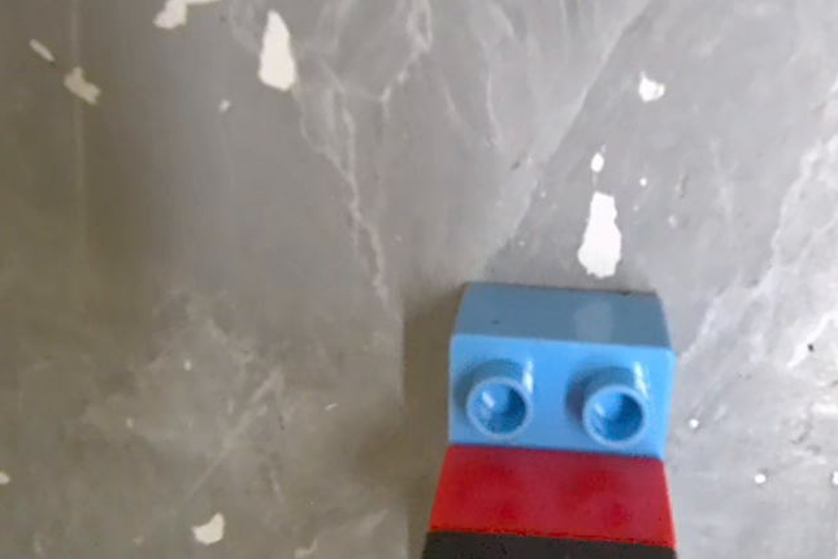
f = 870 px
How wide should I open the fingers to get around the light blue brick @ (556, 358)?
3.1 centimeters.
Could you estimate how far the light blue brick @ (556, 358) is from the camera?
12.0 centimeters.
